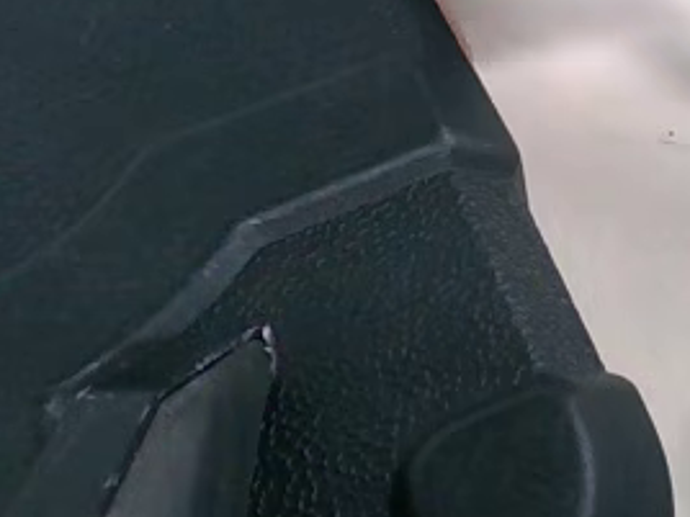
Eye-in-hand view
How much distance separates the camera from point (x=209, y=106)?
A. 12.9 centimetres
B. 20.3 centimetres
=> A.
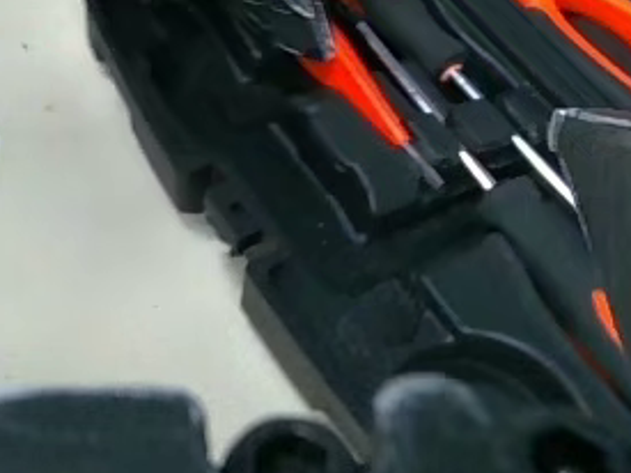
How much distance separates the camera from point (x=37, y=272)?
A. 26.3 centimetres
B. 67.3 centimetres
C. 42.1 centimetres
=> A.
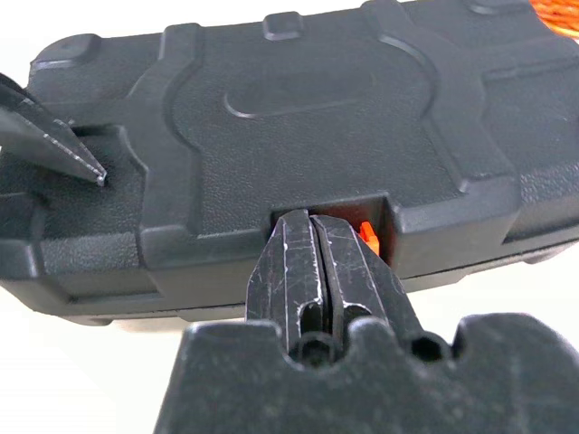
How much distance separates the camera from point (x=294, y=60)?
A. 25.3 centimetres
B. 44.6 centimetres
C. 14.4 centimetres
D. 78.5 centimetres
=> C.
